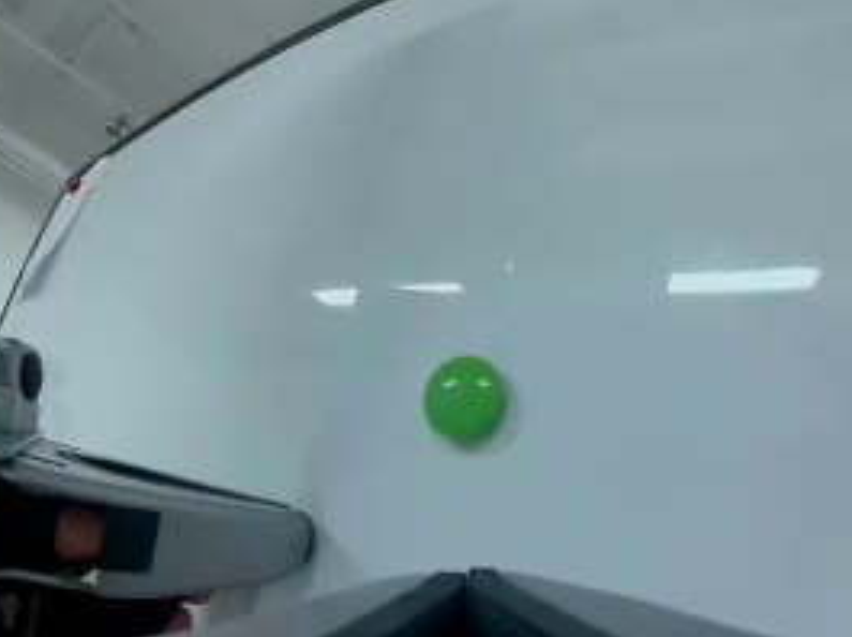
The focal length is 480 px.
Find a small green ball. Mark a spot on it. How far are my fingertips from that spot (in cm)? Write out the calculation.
Where the fingertips would meet: pixel (436, 552), depth ≈ 10.7 cm
Small green ball: pixel (461, 397), depth ≈ 16.5 cm
Forward = object depth − fingertip depth = 16.5 − 10.7 = 5.8 cm
Right of the fingertips ≈ 0.5 cm
Down from the fingertips ≈ -2.8 cm
Distance = √(forward² + right² + down²) = √(5.8² + 0.5² + (-2.8)²) = 6.5 cm
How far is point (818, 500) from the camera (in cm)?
11.0
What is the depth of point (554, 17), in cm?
24.8
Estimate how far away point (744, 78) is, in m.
0.18
